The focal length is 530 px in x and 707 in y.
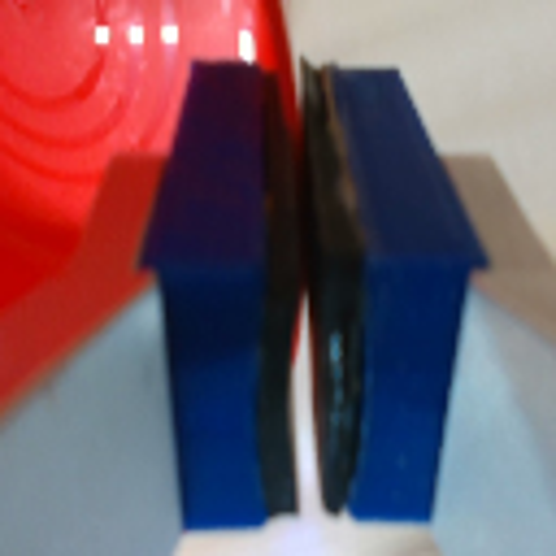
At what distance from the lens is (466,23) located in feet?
0.538

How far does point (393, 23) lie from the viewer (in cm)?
16.2

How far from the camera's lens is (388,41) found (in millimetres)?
164

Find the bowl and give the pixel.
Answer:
[110,175]

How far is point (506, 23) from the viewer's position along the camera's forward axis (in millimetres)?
165
